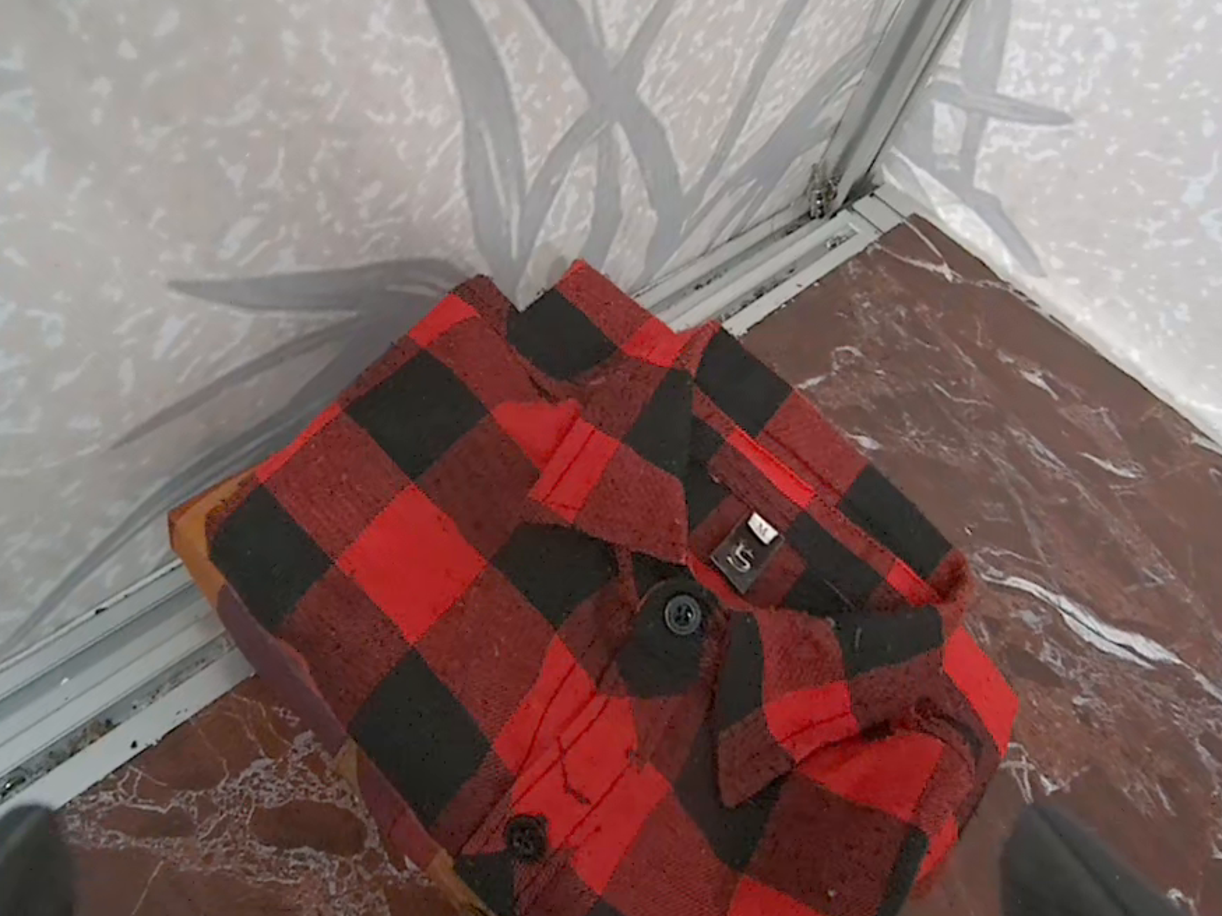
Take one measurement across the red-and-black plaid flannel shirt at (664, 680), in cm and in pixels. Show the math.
True size ~ 20.2 cm
Edge pixels: (459, 871), (883, 477)
Size in pixels = sqrt((883 - 459)**2 + (871 - 477)**2) = 579 px
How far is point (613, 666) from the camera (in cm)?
29.6
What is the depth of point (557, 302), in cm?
41.3
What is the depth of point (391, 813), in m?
0.31
